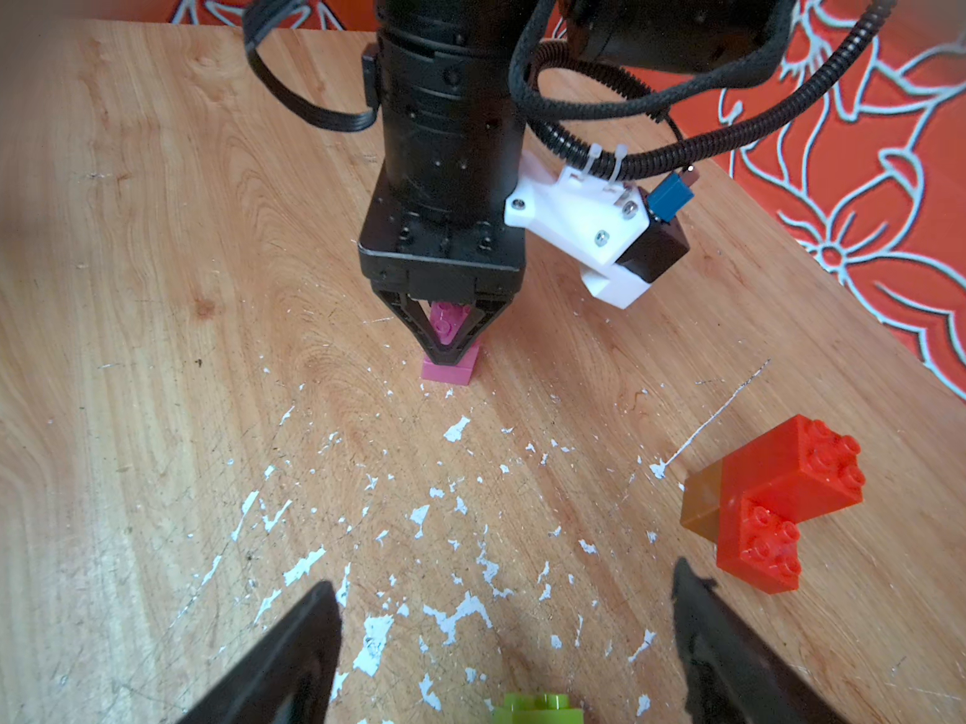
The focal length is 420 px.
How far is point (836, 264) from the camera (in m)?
0.502
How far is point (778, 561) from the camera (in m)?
0.207
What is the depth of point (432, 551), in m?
0.224
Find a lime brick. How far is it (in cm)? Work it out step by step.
Location: (540, 717)
Endpoints: (493, 718), (583, 718)
Size in pixels = 583 - 493 = 90 px
Physical size ≈ 4.1 cm
Distance = focal length · physical size / size in pixels = 420 · 4.1 / 90 = 19.1 cm
